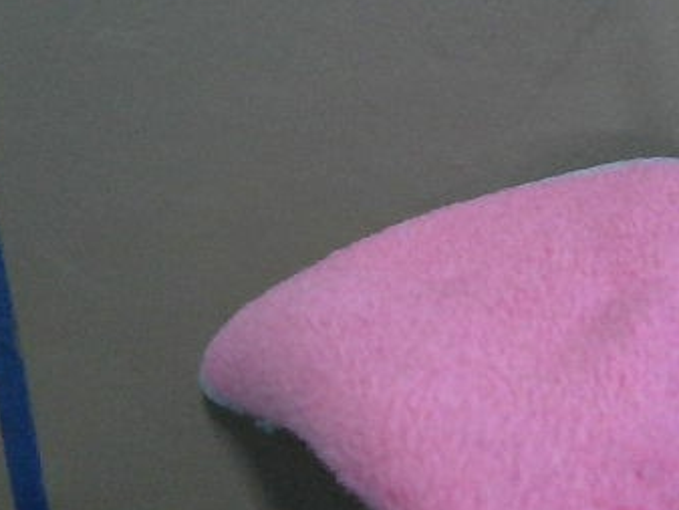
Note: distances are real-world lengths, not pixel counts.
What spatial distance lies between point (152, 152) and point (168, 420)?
73 mm

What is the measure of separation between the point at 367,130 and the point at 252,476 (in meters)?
0.100

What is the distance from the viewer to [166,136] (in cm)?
25.0

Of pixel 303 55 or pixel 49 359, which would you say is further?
pixel 49 359

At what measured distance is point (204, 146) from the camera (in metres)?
0.249

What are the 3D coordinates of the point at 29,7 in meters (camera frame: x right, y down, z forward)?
(-0.081, -0.065, 0.248)

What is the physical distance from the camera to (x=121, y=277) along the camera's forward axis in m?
0.258

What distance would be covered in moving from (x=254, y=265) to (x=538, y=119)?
84mm

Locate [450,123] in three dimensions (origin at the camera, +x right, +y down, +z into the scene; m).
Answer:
(0.029, -0.034, 0.239)

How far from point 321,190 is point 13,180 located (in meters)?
0.083

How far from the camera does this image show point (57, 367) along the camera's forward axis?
265 mm

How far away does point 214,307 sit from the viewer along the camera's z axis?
0.840 ft

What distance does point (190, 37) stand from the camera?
244 millimetres

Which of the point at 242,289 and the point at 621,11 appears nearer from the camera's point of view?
the point at 621,11

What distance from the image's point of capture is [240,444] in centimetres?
26.2

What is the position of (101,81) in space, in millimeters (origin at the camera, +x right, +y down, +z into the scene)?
(-62, -46, 249)

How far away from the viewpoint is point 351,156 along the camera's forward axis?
0.801 ft

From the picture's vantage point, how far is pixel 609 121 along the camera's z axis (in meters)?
0.234

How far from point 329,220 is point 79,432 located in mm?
91

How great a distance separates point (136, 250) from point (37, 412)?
5.3cm
